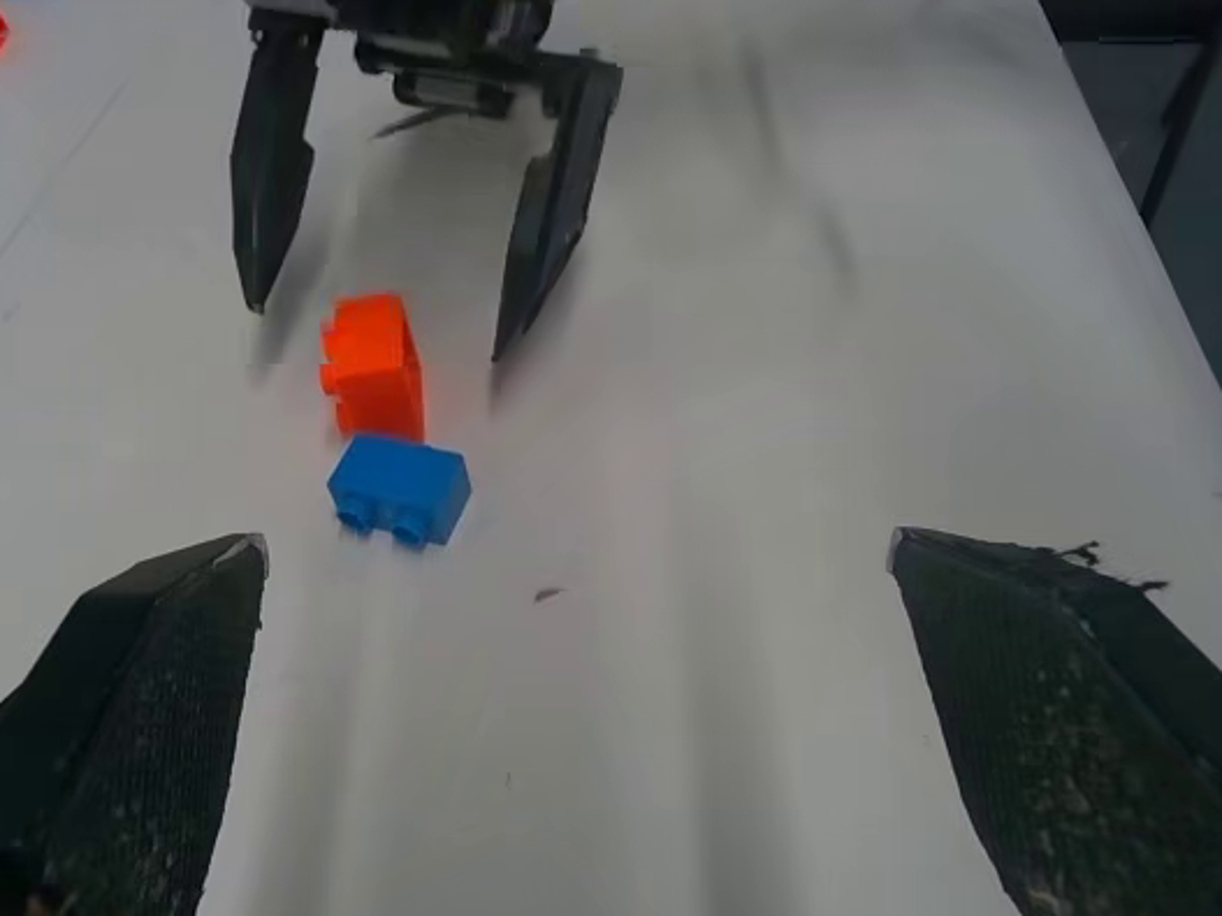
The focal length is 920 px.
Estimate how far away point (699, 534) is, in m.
0.23
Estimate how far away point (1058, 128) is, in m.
0.31
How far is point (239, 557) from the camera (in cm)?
9.6
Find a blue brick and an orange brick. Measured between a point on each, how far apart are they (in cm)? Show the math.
Blue brick: pixel (395, 485), depth ≈ 22.9 cm
Orange brick: pixel (374, 372), depth ≈ 23.2 cm
Offset in the image plane ≈ 2.9 cm
Depth offset = 23.2 - 22.9 = 0.3 cm
Total distance = √(offset in the image plane² + depth offset²) = √(2.9² + 0.3²) = 2.9 cm
